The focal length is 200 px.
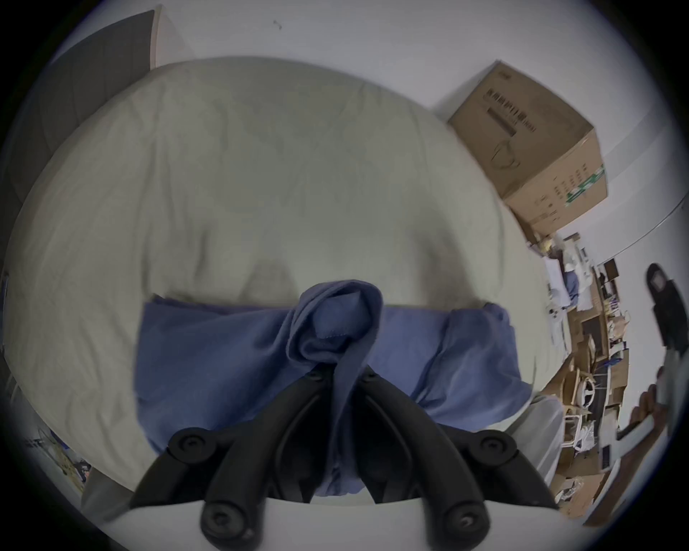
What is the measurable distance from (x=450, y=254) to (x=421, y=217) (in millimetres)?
72

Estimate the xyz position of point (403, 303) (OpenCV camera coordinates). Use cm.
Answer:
(6.3, 2.9, 21.5)

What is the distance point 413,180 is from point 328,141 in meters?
0.161

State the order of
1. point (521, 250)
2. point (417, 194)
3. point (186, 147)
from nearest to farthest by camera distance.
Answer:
point (186, 147), point (417, 194), point (521, 250)

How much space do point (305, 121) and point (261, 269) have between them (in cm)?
29.2

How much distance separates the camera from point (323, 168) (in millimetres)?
250

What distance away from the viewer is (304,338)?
11.3 centimetres

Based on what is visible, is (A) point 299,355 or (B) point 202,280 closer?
(A) point 299,355

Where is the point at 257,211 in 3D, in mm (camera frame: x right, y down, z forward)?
(-90, -67, 191)

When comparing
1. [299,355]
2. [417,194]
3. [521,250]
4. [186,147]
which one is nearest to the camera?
[299,355]

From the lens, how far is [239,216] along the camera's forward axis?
0.181m

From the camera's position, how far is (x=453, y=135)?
0.650 meters

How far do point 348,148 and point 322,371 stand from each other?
1.064ft

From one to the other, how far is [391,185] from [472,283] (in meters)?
0.199

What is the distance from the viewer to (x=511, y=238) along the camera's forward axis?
0.439 m

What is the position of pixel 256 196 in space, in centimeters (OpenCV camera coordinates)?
(-9.6, -8.7, 19.7)

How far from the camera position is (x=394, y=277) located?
0.223 metres

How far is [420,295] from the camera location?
22.9cm

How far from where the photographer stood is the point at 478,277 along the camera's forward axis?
0.292 metres

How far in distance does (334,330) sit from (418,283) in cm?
15.5

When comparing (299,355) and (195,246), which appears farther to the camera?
(195,246)

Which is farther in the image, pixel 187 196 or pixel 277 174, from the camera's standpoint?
pixel 277 174

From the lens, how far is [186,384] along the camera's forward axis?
0.101 meters
